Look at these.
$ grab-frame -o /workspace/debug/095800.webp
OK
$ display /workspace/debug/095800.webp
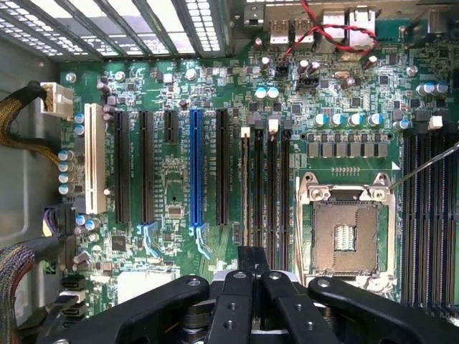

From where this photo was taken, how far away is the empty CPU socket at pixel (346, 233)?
22.0 centimetres
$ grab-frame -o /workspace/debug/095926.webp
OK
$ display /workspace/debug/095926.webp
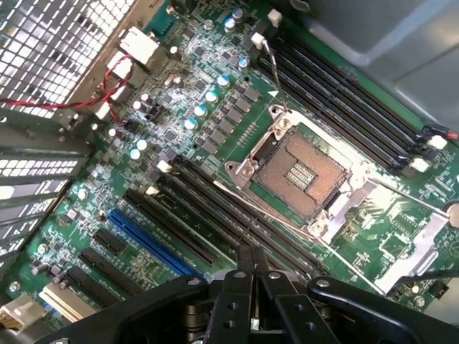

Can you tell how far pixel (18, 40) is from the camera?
13.5 centimetres
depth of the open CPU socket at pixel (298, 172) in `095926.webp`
22.0 centimetres
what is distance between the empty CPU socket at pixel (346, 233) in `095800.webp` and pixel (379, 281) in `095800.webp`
4.5 centimetres
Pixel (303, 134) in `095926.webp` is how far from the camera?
21.9 centimetres
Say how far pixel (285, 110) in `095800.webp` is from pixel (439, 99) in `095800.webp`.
11.7 centimetres
